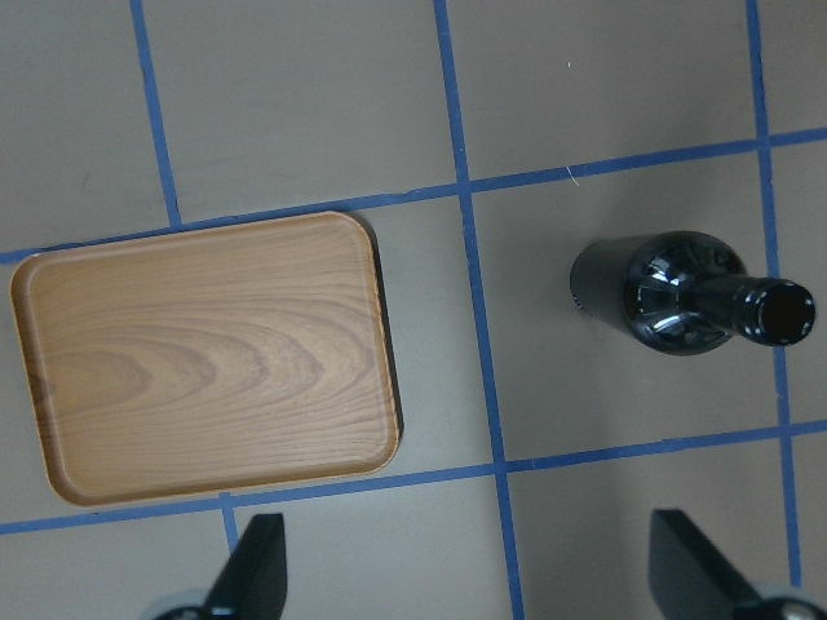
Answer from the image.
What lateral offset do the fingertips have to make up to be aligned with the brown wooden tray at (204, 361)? 19.7 cm left
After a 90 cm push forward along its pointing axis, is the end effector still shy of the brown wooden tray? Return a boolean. false
